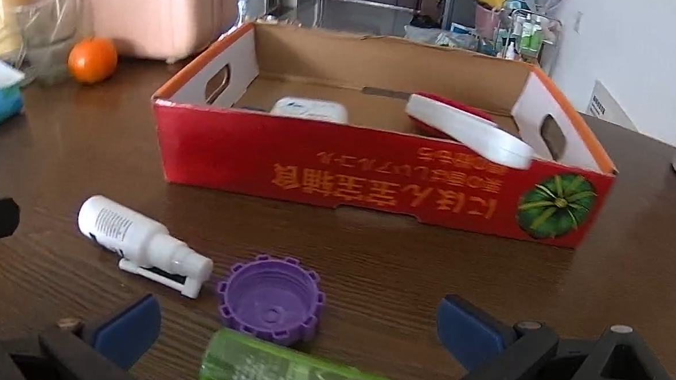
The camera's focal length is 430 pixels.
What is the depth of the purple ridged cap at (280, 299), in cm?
22.7
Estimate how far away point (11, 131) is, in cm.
38.2
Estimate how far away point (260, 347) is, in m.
0.18
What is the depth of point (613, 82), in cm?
105.4
